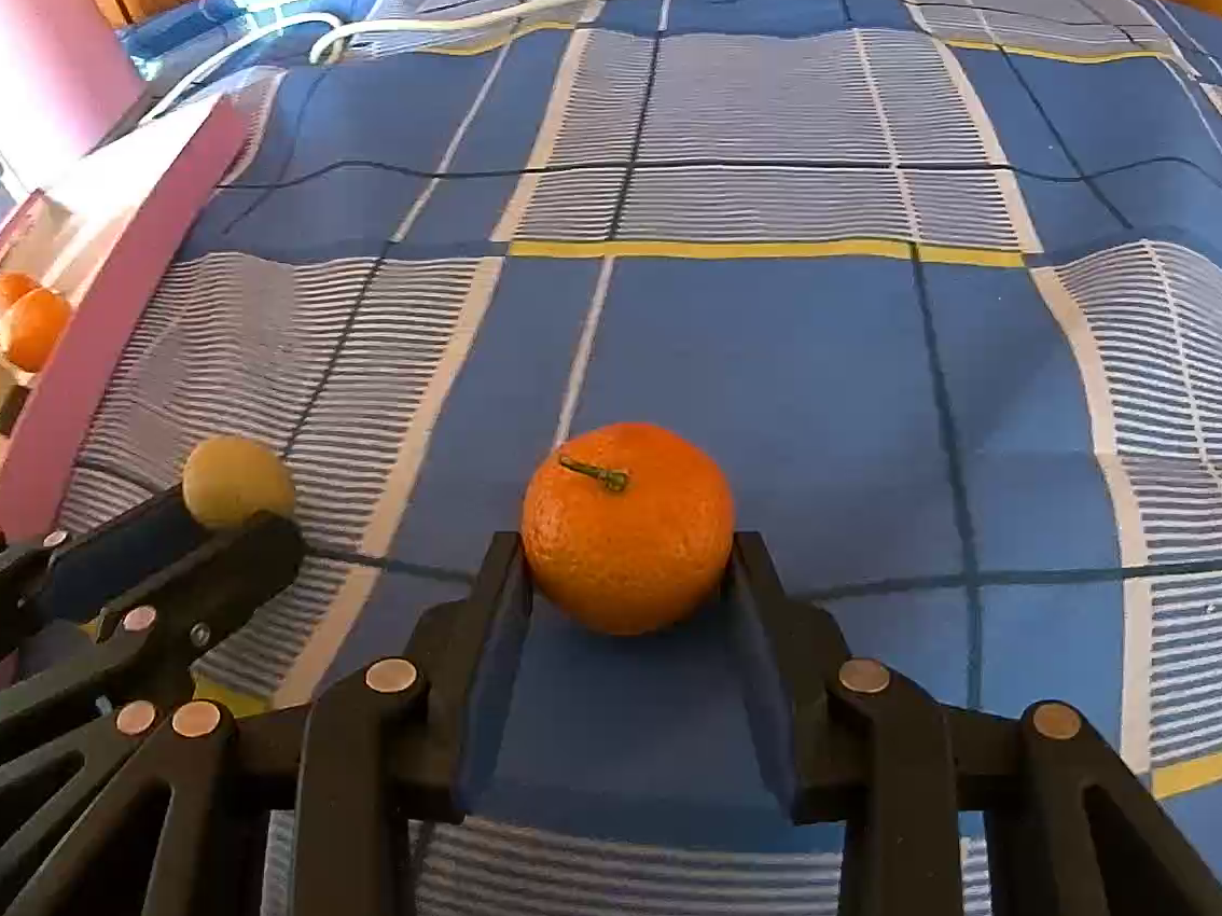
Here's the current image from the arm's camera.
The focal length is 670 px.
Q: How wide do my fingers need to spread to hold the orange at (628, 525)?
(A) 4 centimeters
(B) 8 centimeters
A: A
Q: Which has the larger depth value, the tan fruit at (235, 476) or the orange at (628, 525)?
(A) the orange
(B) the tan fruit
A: B
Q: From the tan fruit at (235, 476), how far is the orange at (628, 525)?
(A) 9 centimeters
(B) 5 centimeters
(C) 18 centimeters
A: A
